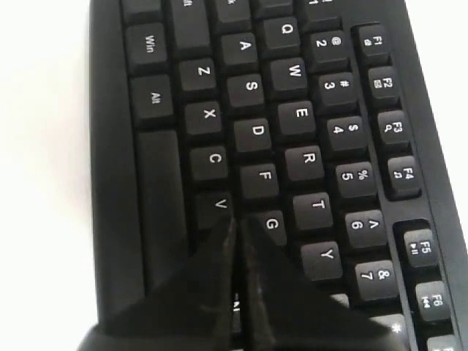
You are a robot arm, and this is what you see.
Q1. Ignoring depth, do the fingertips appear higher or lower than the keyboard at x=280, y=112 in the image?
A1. lower

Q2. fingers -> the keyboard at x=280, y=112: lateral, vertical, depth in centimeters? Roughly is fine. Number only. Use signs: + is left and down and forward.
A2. -2, -4, 4

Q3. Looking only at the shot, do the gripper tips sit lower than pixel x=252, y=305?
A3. no

